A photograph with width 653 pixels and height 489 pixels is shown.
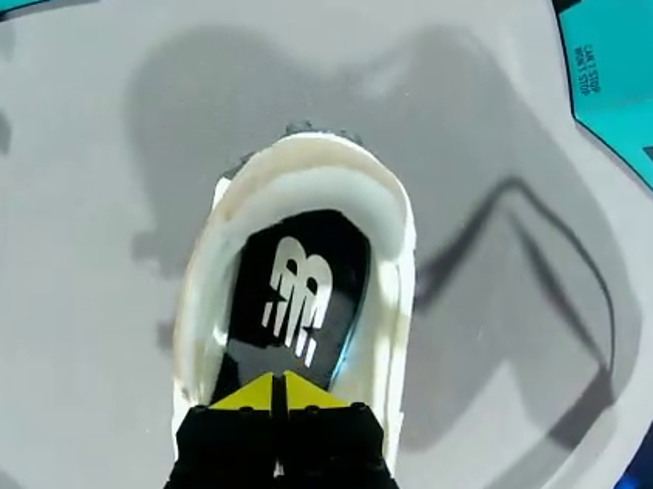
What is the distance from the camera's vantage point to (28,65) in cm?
13.9

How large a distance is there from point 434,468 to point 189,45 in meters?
0.363

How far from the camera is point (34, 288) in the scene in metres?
0.156

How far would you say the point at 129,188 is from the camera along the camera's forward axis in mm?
165

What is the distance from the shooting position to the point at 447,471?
0.225m

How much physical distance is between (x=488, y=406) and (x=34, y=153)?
389 millimetres

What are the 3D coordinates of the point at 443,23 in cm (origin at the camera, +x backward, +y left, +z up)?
(-19.2, -9.2, 16.1)

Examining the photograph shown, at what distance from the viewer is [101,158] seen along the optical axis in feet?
0.525

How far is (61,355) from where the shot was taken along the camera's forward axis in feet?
0.534

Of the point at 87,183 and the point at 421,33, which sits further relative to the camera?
the point at 421,33

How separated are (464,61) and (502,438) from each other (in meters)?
0.314

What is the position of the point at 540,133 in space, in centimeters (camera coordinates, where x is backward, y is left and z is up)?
(-21.2, -17.5, 8.8)

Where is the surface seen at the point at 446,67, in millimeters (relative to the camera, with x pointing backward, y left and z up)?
(-194, -87, 122)

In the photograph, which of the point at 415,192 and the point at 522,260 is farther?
the point at 522,260

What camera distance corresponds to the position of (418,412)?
21.1 centimetres

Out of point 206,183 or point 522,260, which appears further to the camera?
point 522,260

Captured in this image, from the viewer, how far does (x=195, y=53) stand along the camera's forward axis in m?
0.165

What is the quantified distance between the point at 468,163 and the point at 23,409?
0.392 meters

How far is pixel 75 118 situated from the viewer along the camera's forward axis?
6.04 inches

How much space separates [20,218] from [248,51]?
0.190 meters

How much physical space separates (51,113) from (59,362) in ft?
0.577
